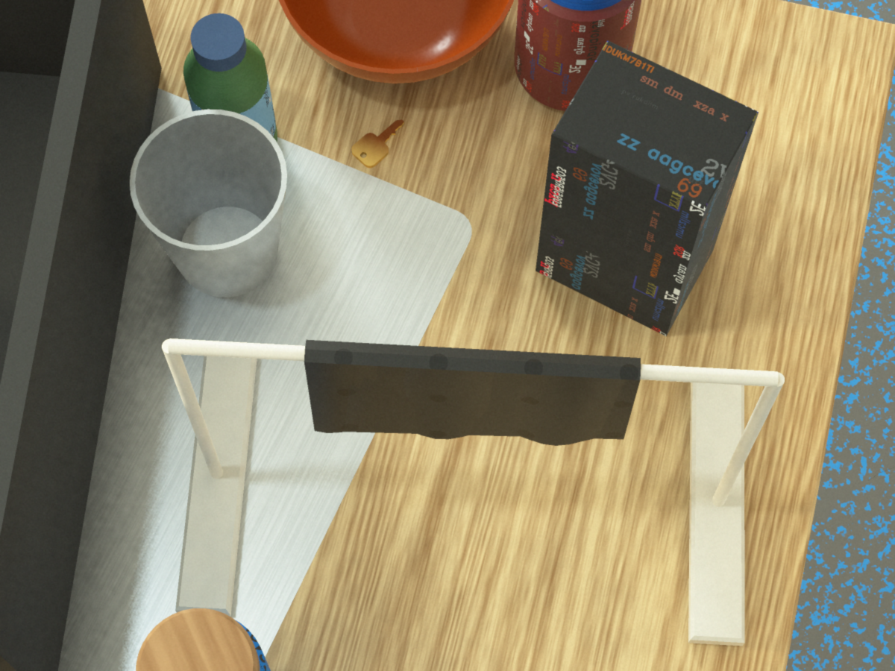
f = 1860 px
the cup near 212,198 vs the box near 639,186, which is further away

The cup

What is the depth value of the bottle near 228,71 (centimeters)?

About 104.9 centimeters

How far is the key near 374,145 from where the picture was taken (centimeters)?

About 114.6 centimeters

